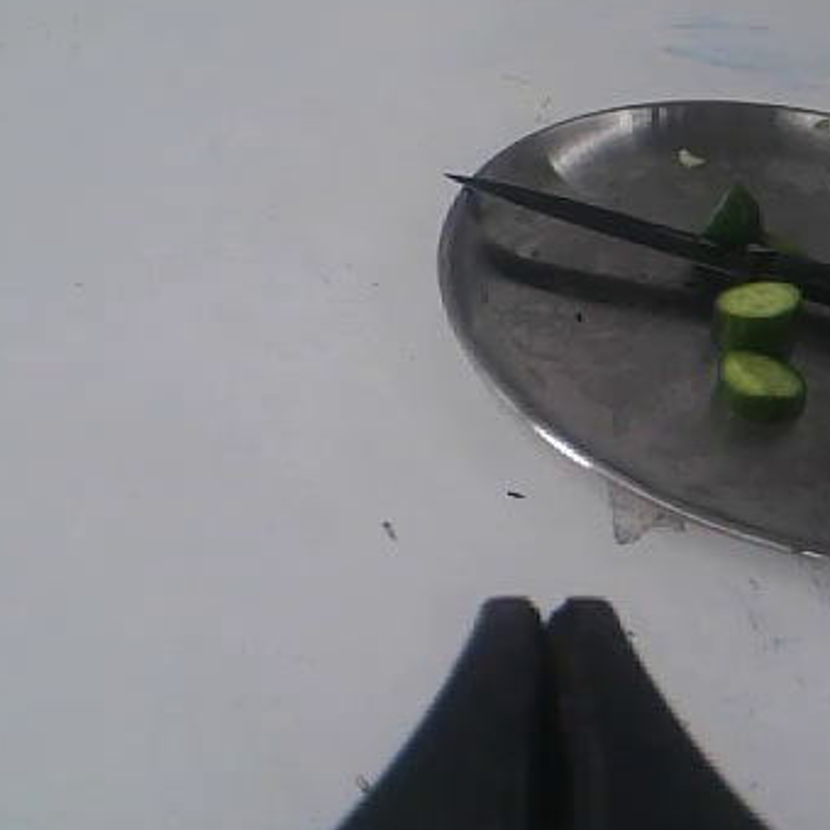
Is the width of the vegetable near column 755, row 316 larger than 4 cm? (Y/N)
N.
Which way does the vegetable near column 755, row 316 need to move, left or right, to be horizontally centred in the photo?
Left.
